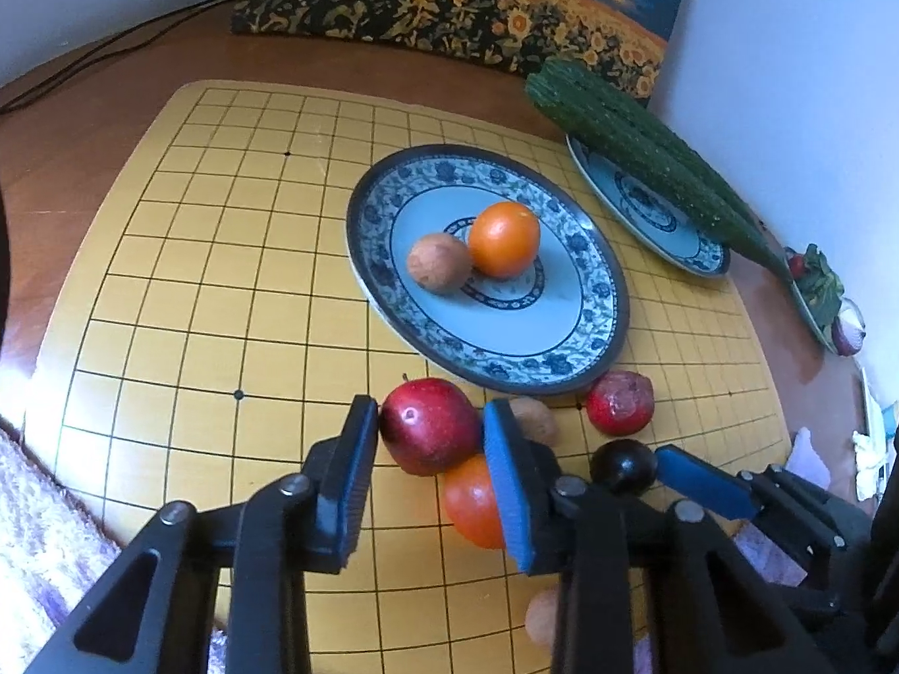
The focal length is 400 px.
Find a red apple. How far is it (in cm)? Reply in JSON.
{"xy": [429, 426], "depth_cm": 11.0}
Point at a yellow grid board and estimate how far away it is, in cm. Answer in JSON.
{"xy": [194, 277], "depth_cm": 14.6}
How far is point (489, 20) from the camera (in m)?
0.325
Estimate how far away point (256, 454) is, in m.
0.120
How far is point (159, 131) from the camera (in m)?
0.183
